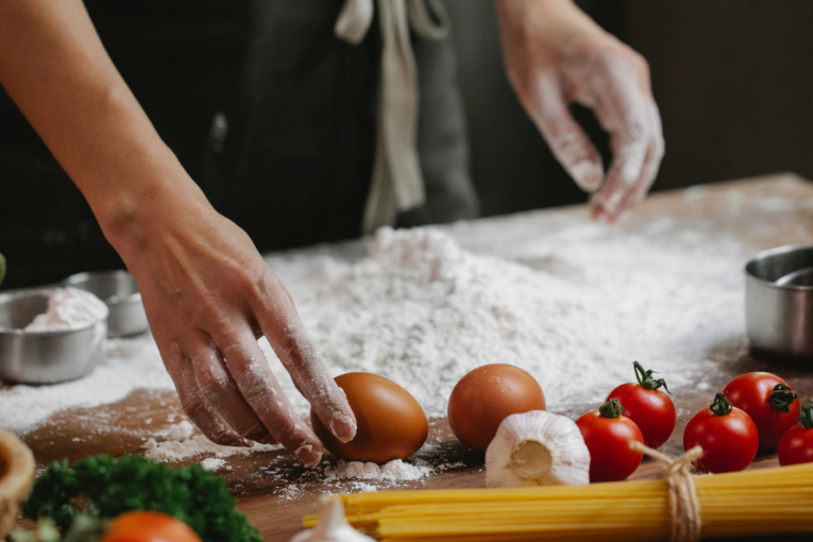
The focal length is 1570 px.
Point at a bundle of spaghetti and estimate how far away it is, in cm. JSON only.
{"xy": [651, 508], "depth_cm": 64.9}
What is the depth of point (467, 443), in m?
0.764
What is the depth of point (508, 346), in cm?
88.9
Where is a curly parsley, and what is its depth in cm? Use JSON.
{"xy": [154, 495], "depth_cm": 60.1}
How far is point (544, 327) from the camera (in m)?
0.911
